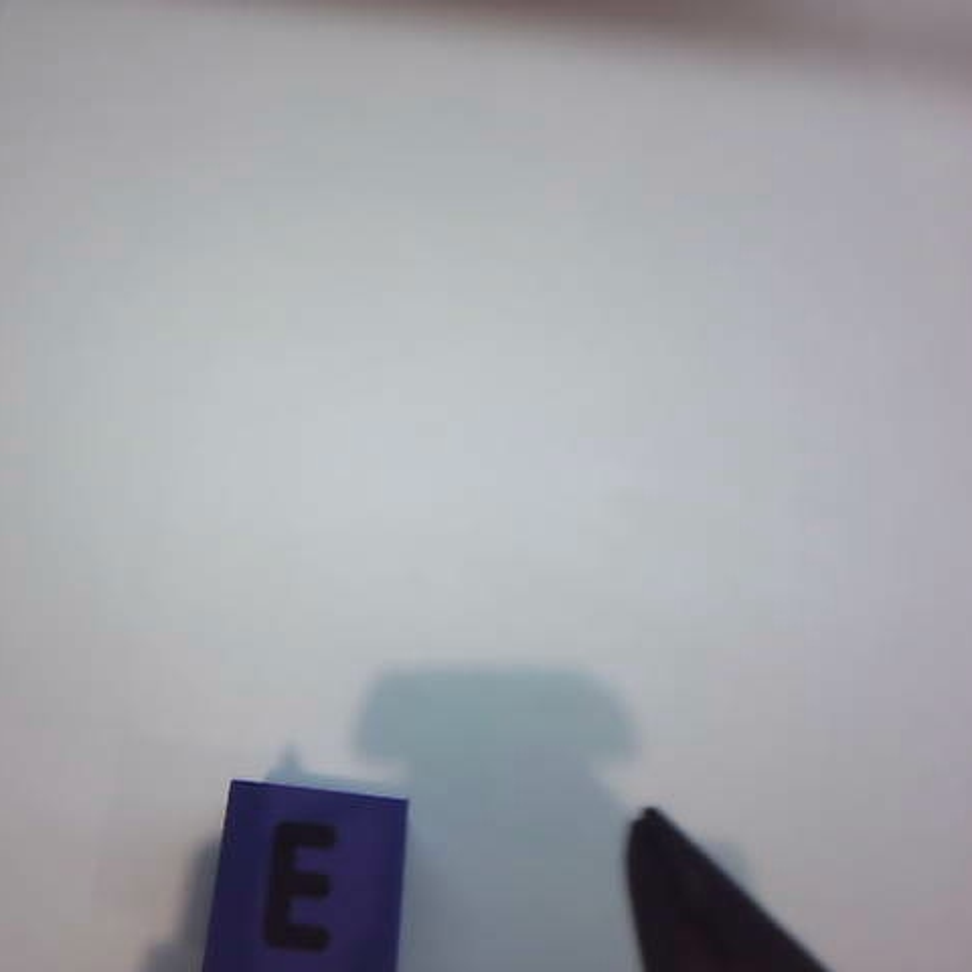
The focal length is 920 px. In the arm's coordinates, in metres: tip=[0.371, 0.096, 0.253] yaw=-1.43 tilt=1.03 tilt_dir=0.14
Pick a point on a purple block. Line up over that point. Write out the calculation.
Purple block: pixel (308, 883)
Going straight down, the gripper lands at: (328, 915)
Offset right in the image ≈ -0.006 m
Offset up in the image ≈ 0.008 m
Image right, in the arm's axes = (cos(yaw), sin(yaw)) = (cos(-1.43), sin(-1.43)) = (0.140, -0.990)
Image up, in the arm's axes = (-sin(yaw), cos(yaw)) = (0.990, 0.140)
Move = offset right × image right + offset up × image up = -0.006 × (0.140, -0.990) + 0.008 × (0.990, 0.140) = (0.007, 0.007) m
Target = tip + move = (0.371, 0.096) + (0.007, 0.007) = (0.378, 0.103) m
Length of the move = √(0.007² + 0.007²) = 0.010 m
Already lined up (within 0.02 m)? 0.010 < 0.02, so yes
